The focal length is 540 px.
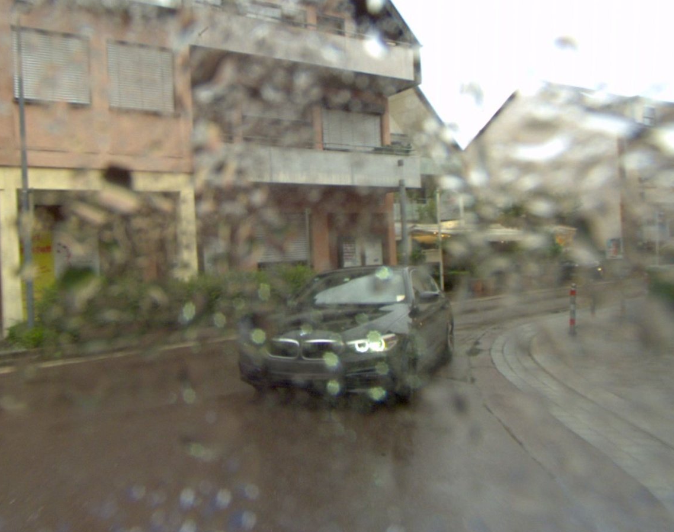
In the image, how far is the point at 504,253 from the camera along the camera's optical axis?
25.4m

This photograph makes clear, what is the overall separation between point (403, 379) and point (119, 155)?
27.1 feet

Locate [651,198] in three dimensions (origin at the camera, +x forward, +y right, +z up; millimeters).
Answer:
(32117, 15229, 3412)

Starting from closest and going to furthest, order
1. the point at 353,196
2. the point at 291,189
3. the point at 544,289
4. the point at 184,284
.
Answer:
the point at 184,284, the point at 291,189, the point at 353,196, the point at 544,289

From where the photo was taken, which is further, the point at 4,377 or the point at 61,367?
the point at 61,367

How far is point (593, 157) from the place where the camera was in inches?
1256

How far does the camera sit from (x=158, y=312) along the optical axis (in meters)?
10.2

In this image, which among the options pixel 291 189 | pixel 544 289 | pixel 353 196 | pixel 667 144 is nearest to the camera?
pixel 291 189

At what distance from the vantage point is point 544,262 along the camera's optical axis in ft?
83.5

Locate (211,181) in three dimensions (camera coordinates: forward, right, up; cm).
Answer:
(1377, -335, 222)

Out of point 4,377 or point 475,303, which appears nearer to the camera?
point 4,377

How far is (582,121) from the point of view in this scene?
32.2m

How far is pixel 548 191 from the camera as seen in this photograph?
3361cm

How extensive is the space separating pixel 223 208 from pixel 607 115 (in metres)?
23.1

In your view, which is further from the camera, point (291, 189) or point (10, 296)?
point (291, 189)

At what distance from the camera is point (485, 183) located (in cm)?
3640

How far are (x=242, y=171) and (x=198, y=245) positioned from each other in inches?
96.3

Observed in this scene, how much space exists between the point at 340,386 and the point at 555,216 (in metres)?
28.4

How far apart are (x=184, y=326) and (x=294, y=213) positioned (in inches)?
292

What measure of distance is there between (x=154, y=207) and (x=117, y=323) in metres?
5.07

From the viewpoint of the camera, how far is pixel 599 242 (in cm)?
3178

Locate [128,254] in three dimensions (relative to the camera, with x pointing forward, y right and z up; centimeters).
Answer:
(1474, -610, 34)

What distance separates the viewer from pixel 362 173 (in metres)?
17.3
